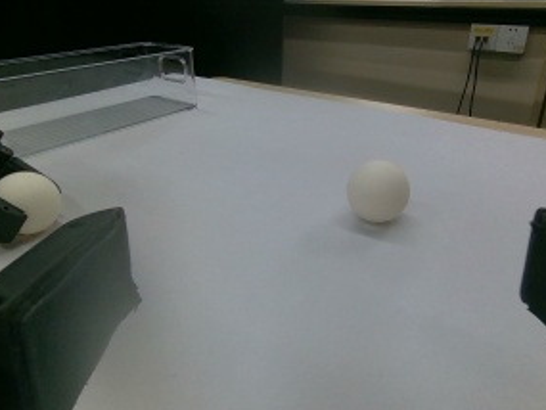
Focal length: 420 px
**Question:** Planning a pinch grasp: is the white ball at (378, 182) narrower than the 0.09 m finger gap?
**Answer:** Yes

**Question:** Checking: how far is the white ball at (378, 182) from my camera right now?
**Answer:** Somewhere near 25.3 cm.

